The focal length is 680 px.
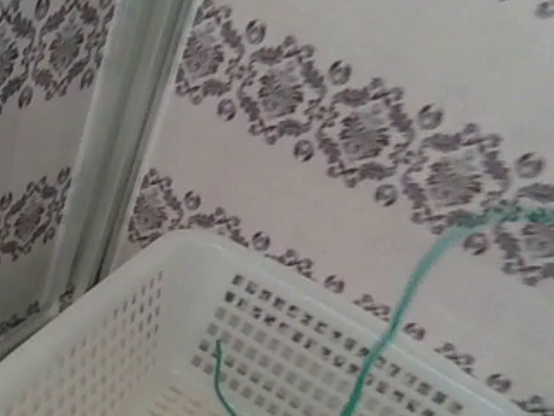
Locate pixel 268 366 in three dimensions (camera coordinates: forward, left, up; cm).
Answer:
(46.6, 0.6, -10.9)

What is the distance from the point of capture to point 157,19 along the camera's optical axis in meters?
0.440

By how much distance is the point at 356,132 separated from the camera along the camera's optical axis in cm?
43.8

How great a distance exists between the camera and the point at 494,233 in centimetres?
42.7

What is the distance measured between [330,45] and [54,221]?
0.775 ft

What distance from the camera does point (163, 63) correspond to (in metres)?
0.461

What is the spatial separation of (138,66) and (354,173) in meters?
0.158

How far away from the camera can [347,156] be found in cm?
44.5

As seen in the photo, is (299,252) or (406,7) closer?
(406,7)

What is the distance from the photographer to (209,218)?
501 millimetres

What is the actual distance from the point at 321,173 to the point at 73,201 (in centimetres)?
18.4

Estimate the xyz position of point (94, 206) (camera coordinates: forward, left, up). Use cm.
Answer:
(50.3, 13.8, 0.2)

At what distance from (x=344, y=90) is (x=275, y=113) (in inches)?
1.89

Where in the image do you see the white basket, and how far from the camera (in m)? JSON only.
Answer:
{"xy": [100, 375], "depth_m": 0.394}

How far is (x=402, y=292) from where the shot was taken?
463 millimetres

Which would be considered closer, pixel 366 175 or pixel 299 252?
pixel 366 175

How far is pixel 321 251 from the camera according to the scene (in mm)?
475
